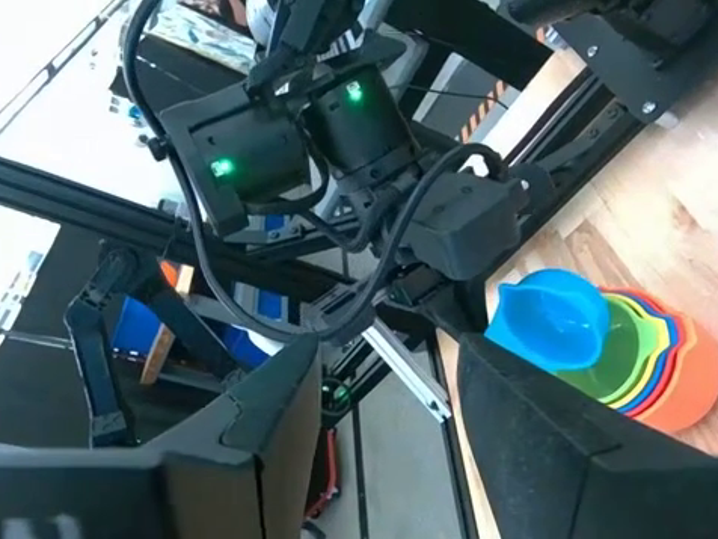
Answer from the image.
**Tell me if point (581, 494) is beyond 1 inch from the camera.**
Yep

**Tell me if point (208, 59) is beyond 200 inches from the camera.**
Nope

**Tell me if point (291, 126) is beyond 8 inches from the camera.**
Yep

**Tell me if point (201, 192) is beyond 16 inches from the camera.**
Nope

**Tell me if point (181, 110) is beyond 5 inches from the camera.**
Yep

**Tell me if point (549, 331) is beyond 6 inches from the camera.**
Yep

